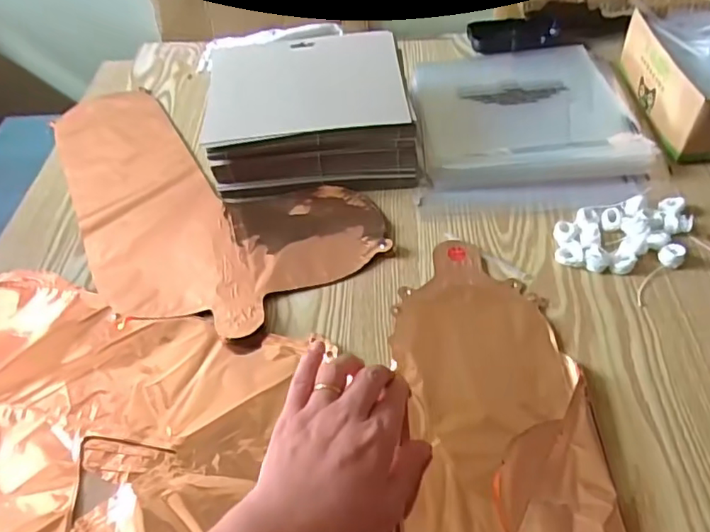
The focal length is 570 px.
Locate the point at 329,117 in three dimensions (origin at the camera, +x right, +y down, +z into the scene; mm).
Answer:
(-23, -138, 526)

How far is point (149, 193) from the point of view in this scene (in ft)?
1.921

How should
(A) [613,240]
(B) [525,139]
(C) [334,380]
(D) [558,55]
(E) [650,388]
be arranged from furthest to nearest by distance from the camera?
(D) [558,55] → (B) [525,139] → (A) [613,240] → (E) [650,388] → (C) [334,380]

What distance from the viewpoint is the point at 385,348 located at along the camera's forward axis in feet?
1.426

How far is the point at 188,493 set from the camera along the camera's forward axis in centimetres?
37.5

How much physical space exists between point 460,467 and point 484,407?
48 mm

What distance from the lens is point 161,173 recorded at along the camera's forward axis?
60.8cm

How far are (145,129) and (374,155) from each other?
0.301 m

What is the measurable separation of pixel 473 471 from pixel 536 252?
0.678 ft

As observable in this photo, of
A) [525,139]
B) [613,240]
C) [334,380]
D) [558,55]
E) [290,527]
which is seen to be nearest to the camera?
[290,527]

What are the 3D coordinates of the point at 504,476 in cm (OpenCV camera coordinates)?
(9.4, 13.2, 35.5)

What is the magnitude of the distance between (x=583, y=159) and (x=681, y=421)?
270 millimetres

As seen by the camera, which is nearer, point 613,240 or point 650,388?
point 650,388

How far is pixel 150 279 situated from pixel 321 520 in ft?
0.935

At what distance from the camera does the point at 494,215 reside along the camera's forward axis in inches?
20.80

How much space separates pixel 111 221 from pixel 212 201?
0.101m

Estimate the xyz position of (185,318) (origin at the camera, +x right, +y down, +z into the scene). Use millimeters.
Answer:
(-140, 44, 469)

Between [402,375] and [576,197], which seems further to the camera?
[576,197]

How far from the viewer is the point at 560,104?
0.617 meters

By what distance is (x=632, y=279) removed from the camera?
0.464 m

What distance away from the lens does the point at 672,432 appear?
0.378 meters

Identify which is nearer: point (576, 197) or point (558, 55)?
point (576, 197)

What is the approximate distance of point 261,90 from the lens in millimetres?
573
